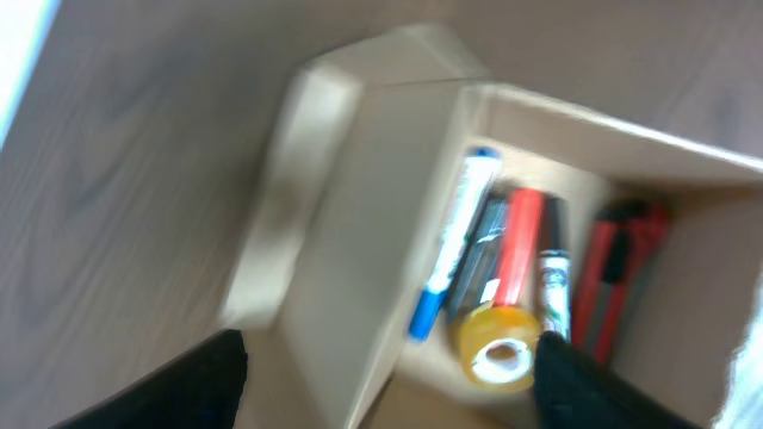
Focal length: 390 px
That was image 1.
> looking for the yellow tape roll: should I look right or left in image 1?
right
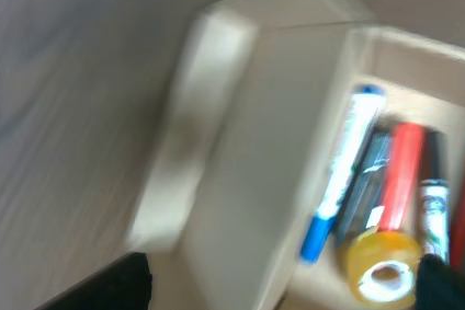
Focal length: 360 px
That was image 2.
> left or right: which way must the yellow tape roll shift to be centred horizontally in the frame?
left
